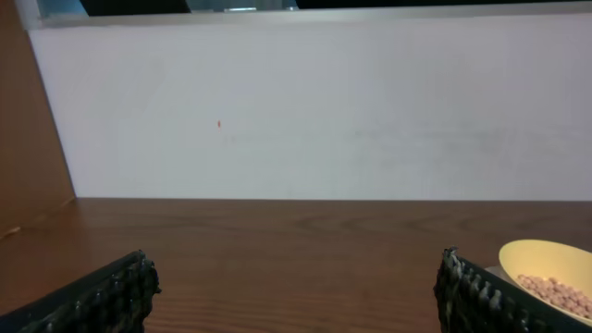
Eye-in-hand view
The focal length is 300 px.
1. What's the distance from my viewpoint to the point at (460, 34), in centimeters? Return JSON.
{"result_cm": 53.3}
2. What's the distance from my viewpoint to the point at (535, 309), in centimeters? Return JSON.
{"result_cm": 6.3}
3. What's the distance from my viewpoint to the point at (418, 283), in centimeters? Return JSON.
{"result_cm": 39.8}
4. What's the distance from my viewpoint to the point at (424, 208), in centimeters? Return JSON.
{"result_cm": 59.8}
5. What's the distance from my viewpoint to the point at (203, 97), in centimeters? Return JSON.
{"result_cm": 59.7}
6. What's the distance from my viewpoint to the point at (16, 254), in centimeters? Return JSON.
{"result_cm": 47.9}
